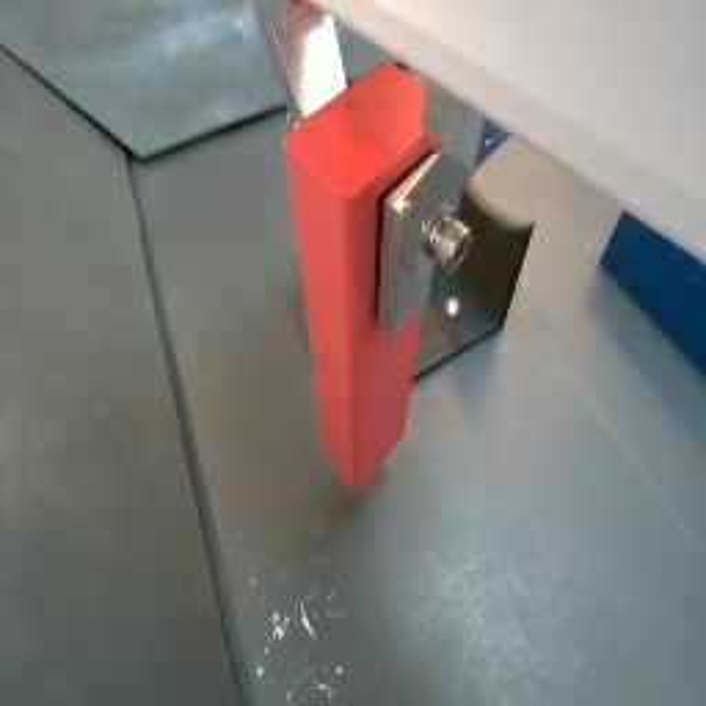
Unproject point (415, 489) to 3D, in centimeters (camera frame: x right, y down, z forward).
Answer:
(4.2, 6.2, 26.0)

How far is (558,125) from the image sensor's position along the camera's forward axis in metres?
0.07

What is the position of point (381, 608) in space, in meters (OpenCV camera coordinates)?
(0.020, 0.104, 0.232)

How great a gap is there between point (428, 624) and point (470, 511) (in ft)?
0.18

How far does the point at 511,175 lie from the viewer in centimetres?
38.4

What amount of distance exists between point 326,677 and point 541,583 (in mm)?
122

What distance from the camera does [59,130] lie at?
0.36 meters

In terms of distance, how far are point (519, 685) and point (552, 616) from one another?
33mm

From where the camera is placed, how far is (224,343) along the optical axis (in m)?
0.32

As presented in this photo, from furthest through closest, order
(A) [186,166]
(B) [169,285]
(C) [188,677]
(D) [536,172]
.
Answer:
(A) [186,166]
(D) [536,172]
(B) [169,285]
(C) [188,677]

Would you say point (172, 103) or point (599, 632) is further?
point (172, 103)

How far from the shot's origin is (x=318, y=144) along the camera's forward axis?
11.8 cm

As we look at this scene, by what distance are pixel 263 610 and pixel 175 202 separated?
11.03 inches

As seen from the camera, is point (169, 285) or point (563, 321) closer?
point (563, 321)

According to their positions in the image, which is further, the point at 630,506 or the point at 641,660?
the point at 630,506

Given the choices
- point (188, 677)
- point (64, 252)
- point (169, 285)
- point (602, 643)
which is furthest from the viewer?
point (169, 285)

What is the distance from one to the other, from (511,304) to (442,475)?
119 millimetres

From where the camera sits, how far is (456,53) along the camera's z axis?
0.07 m

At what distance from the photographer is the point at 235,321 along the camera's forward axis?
0.32 m

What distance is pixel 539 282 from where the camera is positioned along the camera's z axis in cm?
32.7

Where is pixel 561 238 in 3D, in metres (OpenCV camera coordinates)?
(0.175, -0.070, 0.347)

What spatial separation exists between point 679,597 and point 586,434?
78mm

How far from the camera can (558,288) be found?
32.4cm
